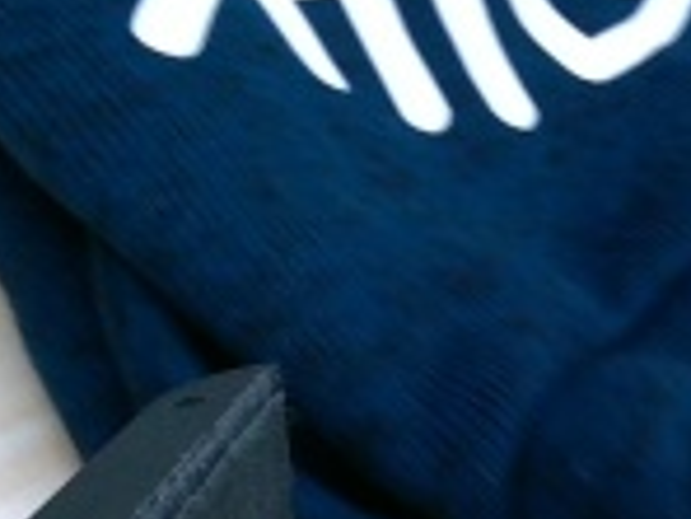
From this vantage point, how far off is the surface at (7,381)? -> about 17.2 centimeters
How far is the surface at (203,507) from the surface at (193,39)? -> about 10.0 centimeters
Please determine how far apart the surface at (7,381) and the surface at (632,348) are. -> about 10.0 centimeters
